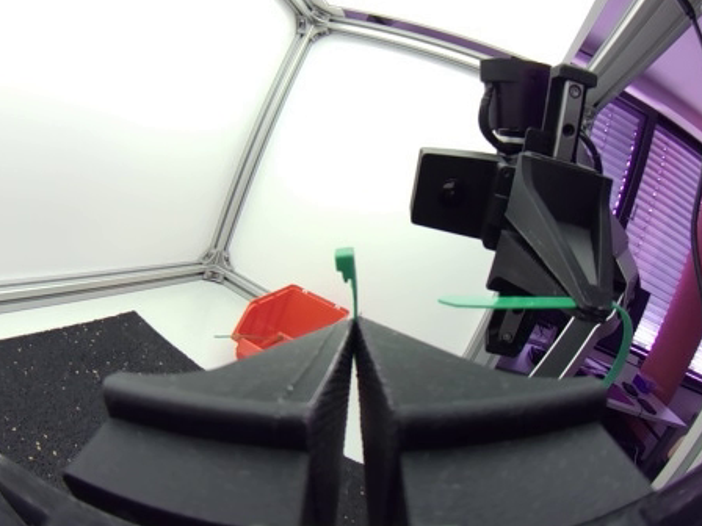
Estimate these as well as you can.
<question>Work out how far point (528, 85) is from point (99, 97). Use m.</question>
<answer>0.610 m</answer>
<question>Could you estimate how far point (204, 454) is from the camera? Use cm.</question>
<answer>3.8 cm</answer>
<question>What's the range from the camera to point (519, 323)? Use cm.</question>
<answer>18.6 cm</answer>
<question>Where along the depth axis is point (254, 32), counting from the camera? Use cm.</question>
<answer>68.1 cm</answer>
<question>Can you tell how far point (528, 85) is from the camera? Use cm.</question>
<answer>19.8 cm</answer>
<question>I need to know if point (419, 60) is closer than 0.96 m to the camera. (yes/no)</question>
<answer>yes</answer>
